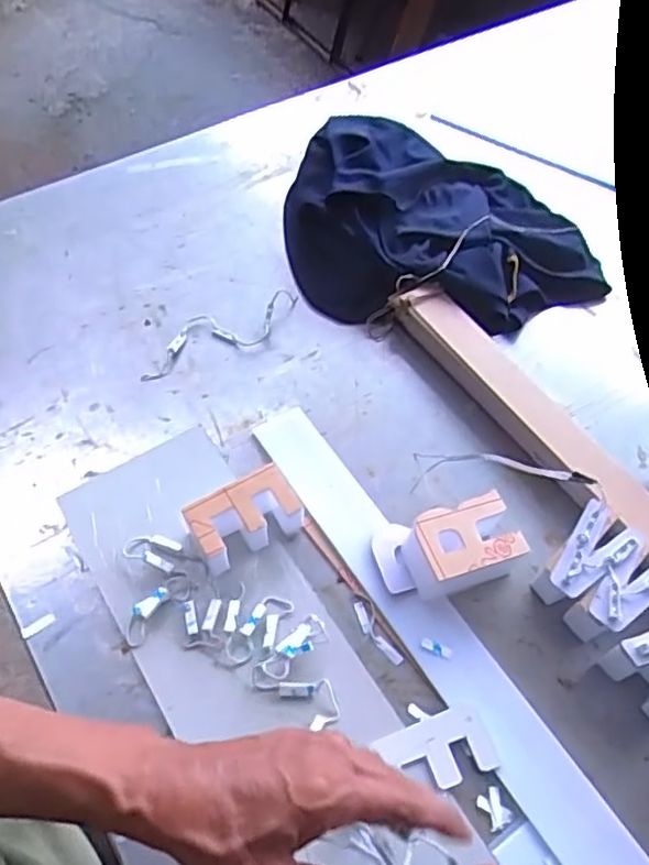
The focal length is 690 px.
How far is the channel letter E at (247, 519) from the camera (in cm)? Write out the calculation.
Edge pixels: (196, 544), (296, 493)
Physical size ≈ 8.9 cm
Size in the image = √((296 - 196)² + (544 - 493)²) = 112 px
Depth = focal length · physical size / size in the image = 690 · 8.9 / 112 = 54.8 cm
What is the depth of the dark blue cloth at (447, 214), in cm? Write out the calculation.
Edge pixels: (303, 155), (605, 299)
Physical size ≈ 35.7 cm
Size in the image = √((605 - 303)² + (299 - 155)²) = 335 px
Depth = focal length · physical size / size in the image = 690 · 35.7 / 335 = 73.5 cm
